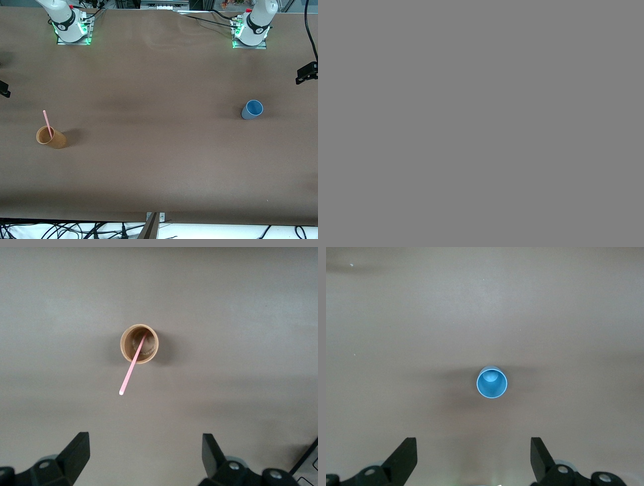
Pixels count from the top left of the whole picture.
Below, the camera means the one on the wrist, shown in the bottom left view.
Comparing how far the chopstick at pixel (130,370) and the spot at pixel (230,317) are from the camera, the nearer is the chopstick at pixel (130,370).
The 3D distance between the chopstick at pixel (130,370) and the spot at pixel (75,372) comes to 24 cm.
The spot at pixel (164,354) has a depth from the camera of 53 cm.
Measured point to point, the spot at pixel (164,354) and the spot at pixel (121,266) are 25 cm apart.
